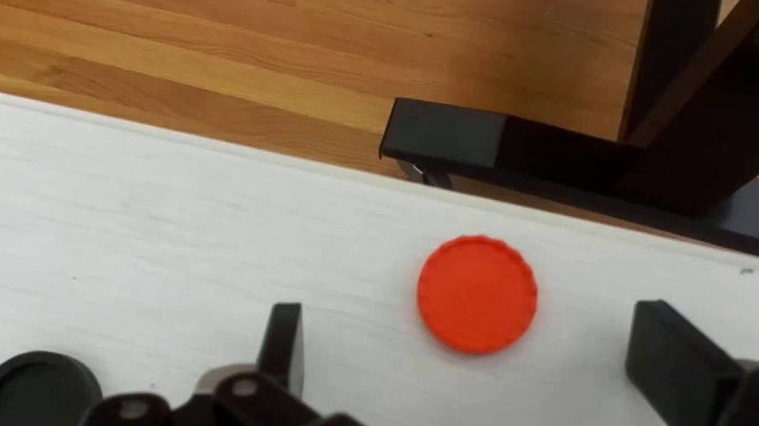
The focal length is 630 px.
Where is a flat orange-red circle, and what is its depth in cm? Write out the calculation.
Position in the image: (476, 294)
Opposite edges: (415, 295), (538, 295)
Apparent span = 538 − 415 = 123 px
Actual span ≈ 3.2 cm
Distance from the camera = focal length × actual span ÷ apparent span = 630 × 3.2 ÷ 123 = 16.4 cm
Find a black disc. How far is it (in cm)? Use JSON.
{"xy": [32, 413], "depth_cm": 16.0}
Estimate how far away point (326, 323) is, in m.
0.167
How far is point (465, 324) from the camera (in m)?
0.163
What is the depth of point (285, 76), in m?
0.922
